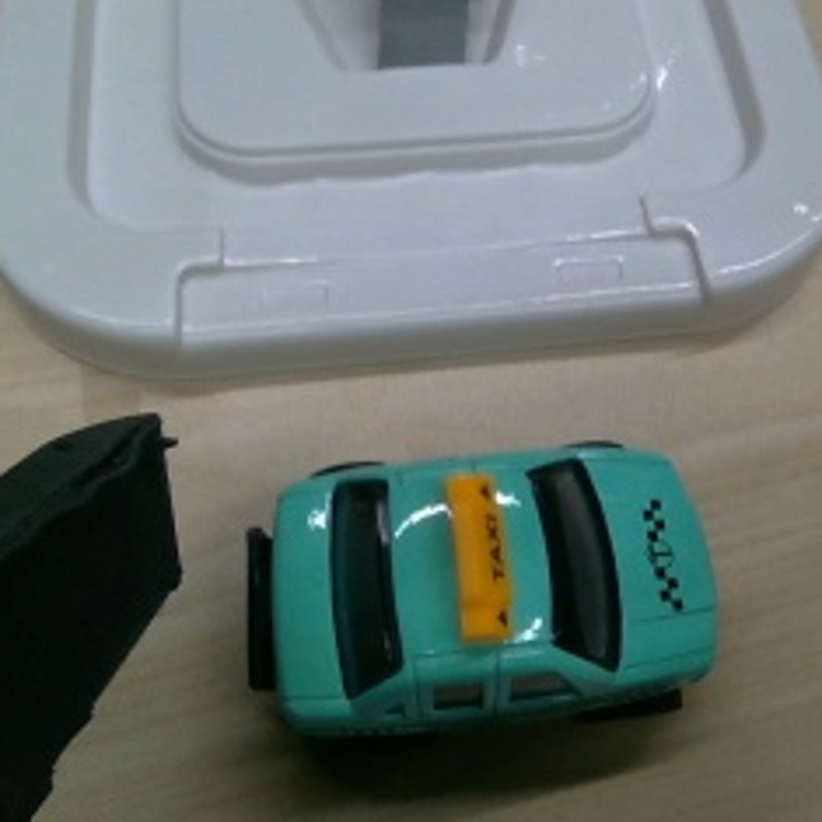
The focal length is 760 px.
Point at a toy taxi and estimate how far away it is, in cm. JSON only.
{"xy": [477, 589], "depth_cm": 9.0}
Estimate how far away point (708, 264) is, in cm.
13.7
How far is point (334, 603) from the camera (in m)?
0.099
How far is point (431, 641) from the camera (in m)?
0.096
